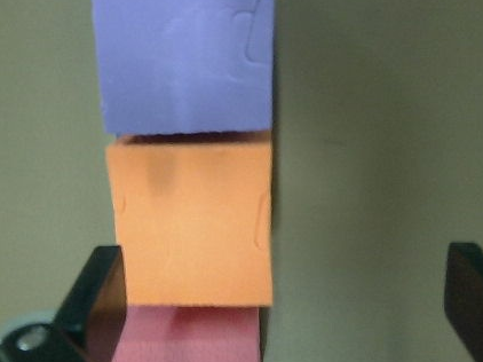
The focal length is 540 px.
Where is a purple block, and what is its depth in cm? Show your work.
Pixel: (182, 13)
Edges: (96, 43), (273, 34)
Size in the image = √((273 - 96)² + (43 - 34)²) = 177 px
Physical size ≈ 5.3 cm
Depth = focal length × physical size / size in the image = 540 × 5.3 / 177 = 16.2 cm
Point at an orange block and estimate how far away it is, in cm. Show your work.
Pixel: (189, 193)
Edges: (189, 135), (189, 304)
Size in the image = 304 - 135 = 169 px
Physical size ≈ 5.9 cm
Depth = focal length × physical size / size in the image = 540 × 5.9 / 169 = 18.9 cm
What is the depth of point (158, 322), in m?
0.209
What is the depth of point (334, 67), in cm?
22.2
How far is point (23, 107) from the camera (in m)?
0.230
